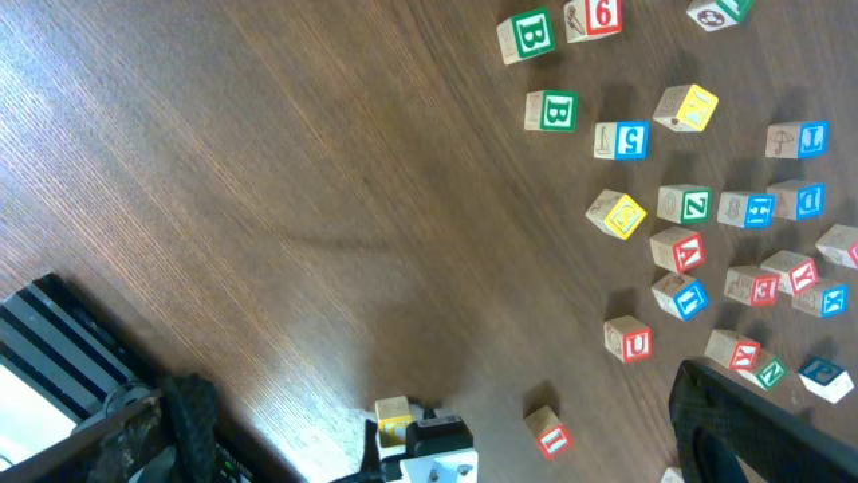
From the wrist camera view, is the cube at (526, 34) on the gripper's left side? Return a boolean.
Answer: false
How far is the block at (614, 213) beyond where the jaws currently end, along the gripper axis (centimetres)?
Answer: 27.3 cm
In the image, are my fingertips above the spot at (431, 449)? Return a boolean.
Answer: true
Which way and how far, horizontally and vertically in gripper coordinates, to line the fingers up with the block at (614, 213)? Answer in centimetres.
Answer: 15.7 cm to the right and 6.8 cm down
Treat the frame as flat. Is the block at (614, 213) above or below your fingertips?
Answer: above
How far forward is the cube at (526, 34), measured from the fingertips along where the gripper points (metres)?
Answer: 0.284 m
